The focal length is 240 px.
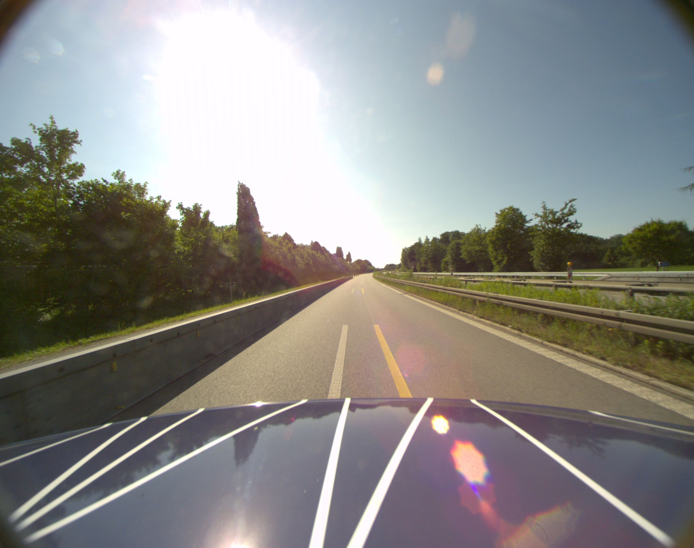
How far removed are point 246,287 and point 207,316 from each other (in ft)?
51.5

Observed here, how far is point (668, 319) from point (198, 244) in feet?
85.7

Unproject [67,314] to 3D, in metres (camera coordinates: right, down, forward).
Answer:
(-13.22, 1.75, 11.48)

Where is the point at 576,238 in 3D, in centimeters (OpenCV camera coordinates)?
(2204, -366, 2350)

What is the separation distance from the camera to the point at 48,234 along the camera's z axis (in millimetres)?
11920

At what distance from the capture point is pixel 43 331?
953 centimetres

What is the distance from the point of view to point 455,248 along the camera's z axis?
4855 cm

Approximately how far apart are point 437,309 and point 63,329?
1644 cm

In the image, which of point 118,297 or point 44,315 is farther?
point 118,297

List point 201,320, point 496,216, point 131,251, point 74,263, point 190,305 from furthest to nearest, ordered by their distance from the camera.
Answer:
point 496,216 → point 190,305 → point 131,251 → point 74,263 → point 201,320

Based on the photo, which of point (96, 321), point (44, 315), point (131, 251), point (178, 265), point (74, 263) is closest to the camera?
point (44, 315)

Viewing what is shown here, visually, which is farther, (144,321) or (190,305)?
(190,305)

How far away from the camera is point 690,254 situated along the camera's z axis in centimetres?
1721

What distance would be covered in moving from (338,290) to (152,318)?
14.5 m

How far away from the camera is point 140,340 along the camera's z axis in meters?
6.69

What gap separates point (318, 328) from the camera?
750cm

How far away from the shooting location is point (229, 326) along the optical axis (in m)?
5.48

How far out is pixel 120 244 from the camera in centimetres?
1269

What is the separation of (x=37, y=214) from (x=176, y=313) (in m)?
8.01

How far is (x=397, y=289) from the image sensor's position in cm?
2205

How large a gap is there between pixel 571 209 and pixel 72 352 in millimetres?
35070

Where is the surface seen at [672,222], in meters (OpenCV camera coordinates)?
(22.55, -3.79, 16.93)
